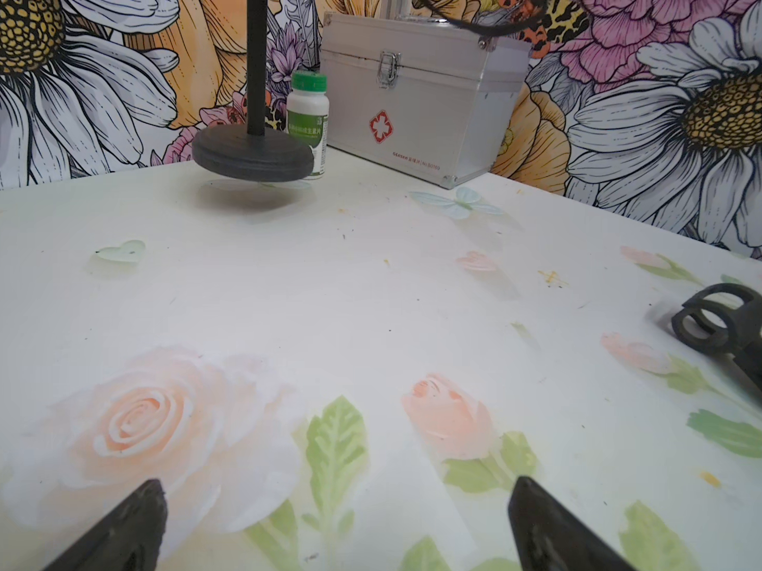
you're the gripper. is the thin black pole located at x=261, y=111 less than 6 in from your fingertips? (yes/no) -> No.
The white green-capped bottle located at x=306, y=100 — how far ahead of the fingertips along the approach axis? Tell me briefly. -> The white green-capped bottle located at x=306, y=100: 15.7 in.
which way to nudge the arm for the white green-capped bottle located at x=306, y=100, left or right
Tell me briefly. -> Left, that's it.
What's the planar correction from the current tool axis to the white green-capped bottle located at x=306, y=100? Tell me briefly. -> It's 1.6 in left and 3.9 in up.
